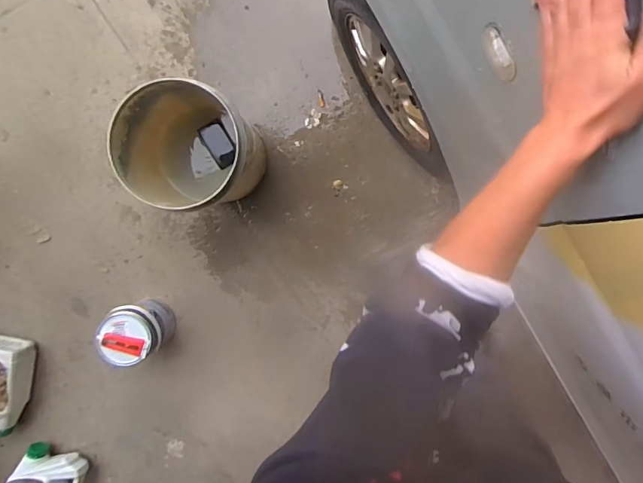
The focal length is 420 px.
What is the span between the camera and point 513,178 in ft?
1.101

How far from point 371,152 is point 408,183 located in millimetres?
156

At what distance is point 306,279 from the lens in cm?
144.1

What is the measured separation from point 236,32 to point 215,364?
107.1cm

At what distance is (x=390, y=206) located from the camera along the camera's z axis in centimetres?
137.3

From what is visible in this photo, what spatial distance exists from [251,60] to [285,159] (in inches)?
12.90

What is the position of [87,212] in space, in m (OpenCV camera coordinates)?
(-0.705, -0.094, 1.426)

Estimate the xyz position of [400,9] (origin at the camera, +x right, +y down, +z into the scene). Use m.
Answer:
(0.117, -0.334, 0.582)

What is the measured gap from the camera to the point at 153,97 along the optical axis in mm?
1077

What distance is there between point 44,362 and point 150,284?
449 millimetres

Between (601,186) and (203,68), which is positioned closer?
(601,186)

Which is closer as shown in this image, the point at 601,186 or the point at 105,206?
the point at 601,186

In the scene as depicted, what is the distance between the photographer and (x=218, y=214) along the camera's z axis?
1.411 m

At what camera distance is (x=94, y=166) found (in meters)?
1.464

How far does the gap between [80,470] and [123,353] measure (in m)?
0.489

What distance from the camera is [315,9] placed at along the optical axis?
128.6 centimetres

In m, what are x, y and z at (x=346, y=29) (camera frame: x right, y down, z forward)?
(0.070, -0.539, 1.050)

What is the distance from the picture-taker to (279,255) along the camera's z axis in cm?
143.4

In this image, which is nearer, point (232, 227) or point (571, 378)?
point (571, 378)

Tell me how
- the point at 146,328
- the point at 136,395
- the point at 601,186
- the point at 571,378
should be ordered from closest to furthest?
the point at 601,186 < the point at 571,378 < the point at 146,328 < the point at 136,395

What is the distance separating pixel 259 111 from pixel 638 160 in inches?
46.52

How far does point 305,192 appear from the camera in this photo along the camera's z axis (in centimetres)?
137.6

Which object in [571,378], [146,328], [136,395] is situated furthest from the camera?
[136,395]
